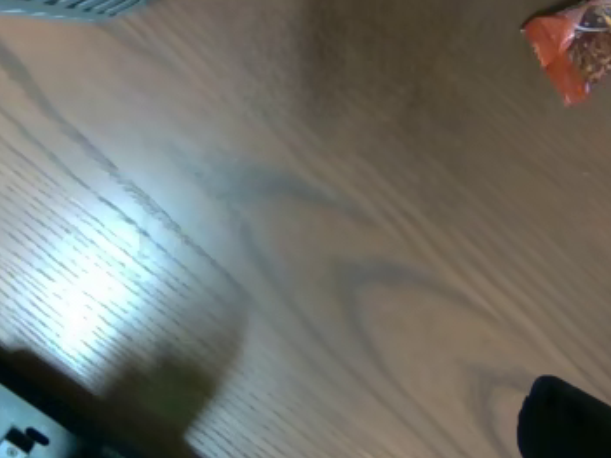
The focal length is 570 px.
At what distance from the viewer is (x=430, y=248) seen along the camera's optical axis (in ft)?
1.138

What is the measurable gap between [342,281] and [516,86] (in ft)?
0.493

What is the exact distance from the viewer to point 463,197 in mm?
342

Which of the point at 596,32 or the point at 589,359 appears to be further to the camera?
the point at 589,359

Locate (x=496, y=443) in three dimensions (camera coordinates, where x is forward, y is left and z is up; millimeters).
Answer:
(377, -121, -136)

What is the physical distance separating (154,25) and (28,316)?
19.0 cm

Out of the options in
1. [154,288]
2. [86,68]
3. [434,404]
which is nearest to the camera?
[86,68]

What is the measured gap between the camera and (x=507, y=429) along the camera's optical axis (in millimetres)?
376

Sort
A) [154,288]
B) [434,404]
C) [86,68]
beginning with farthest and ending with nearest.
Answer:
1. [434,404]
2. [154,288]
3. [86,68]

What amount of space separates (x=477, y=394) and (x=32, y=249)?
28.9 cm

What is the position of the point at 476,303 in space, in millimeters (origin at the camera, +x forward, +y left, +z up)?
(357, -102, -45)

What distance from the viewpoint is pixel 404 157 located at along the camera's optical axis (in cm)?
33.4

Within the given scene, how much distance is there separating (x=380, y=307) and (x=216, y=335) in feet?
0.332

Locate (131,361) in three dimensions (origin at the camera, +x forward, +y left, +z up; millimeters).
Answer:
(345, 108, -82)

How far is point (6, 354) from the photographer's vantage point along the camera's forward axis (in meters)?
0.336

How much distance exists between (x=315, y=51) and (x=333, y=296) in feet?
0.474

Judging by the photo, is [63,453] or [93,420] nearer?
[63,453]

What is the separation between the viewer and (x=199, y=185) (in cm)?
32.6

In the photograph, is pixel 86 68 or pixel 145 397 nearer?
pixel 86 68

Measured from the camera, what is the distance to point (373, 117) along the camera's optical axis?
328mm

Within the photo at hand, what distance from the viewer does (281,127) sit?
32.4 centimetres

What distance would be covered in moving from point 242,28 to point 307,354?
0.197 meters

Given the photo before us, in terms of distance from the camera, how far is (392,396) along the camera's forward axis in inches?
14.35
